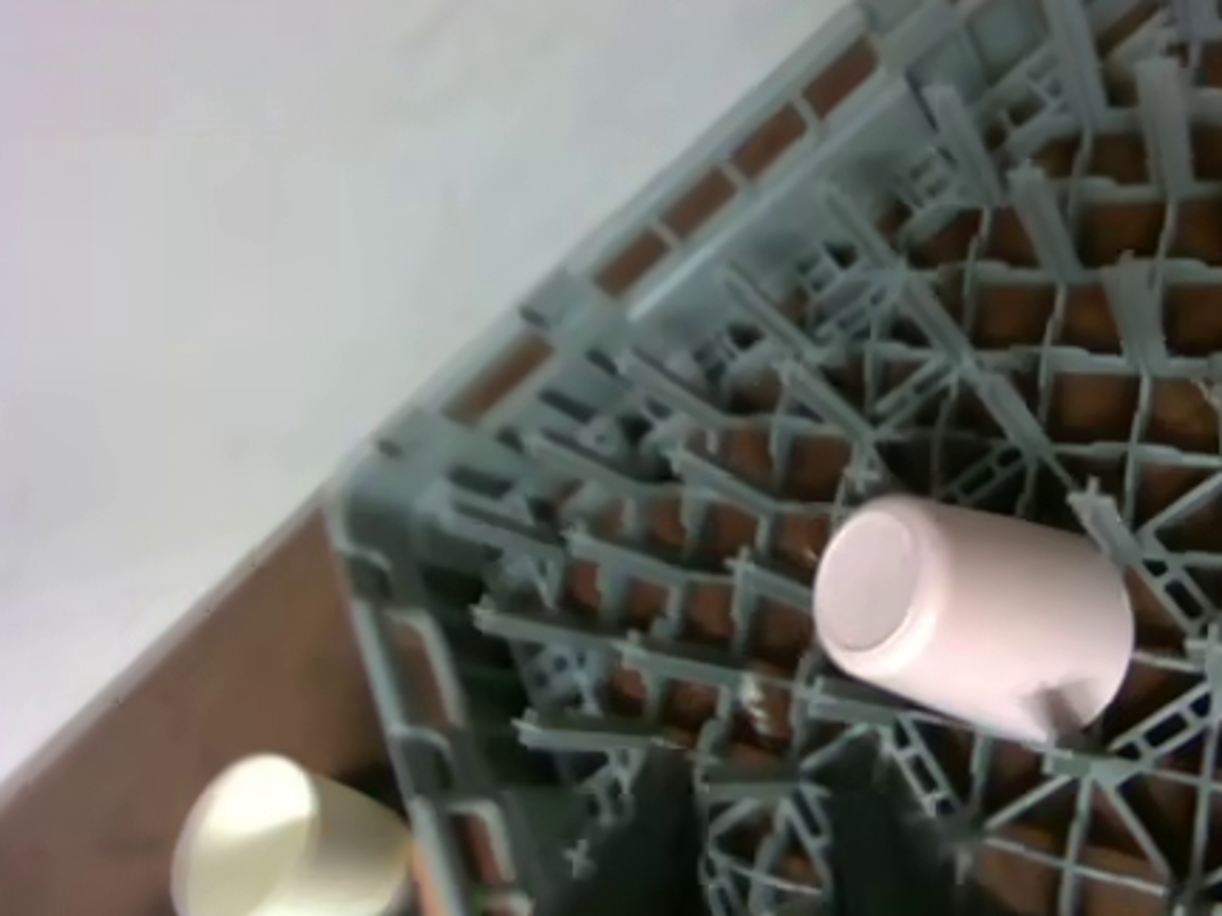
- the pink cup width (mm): 64
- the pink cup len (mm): 103
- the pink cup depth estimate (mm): 269
